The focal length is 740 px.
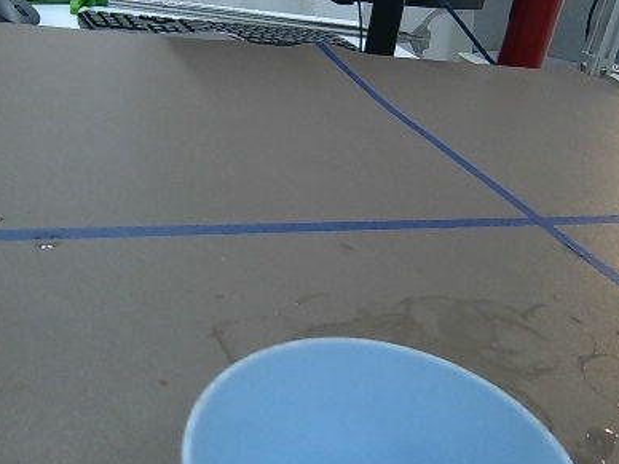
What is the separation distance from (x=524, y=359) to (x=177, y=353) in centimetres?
15.5

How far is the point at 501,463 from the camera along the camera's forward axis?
15.8 cm

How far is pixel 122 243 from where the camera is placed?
14.31 inches

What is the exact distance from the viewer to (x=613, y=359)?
1.134 ft

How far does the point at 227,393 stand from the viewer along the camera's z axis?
0.154 m

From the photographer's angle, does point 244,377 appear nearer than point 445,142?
Yes

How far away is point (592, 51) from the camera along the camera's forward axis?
0.916 metres

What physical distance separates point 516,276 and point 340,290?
0.356 feet

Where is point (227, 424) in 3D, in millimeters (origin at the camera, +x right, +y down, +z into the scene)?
(-18, 42, 158)

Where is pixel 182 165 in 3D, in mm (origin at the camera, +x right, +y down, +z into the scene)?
(-79, -42, 463)

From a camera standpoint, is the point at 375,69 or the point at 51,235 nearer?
the point at 51,235

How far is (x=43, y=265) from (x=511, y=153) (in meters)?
0.398

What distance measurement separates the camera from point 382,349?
169mm

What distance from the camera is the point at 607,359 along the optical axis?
34.4cm

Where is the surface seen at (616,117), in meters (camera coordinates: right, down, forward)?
(0.324, -0.121, 0.772)

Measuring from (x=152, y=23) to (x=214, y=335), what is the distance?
3.011ft

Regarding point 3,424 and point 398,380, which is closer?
point 398,380

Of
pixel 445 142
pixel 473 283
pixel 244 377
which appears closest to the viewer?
pixel 244 377

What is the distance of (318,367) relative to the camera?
0.169 m

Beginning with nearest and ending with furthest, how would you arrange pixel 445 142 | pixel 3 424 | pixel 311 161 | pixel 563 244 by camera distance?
pixel 3 424 < pixel 563 244 < pixel 311 161 < pixel 445 142

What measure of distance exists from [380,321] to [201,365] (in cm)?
9.1

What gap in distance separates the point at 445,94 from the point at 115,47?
31.6cm

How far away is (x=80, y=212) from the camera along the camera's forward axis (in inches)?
15.07
